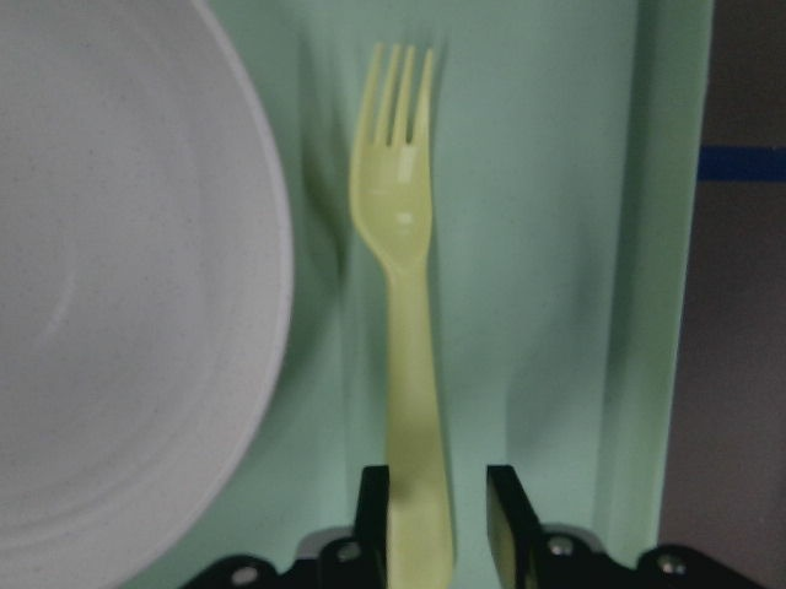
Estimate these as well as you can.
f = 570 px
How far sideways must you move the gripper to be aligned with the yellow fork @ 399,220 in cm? Left by 1.1 centimeters
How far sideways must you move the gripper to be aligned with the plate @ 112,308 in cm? Left by 9.0 centimeters
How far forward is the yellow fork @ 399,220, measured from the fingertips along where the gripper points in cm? 0.6 centimeters
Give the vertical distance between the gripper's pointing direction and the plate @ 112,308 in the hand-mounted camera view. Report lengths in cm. Up by 5.4 centimeters
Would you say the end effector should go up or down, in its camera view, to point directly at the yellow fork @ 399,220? Up
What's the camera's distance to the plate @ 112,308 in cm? 15.7 centimeters
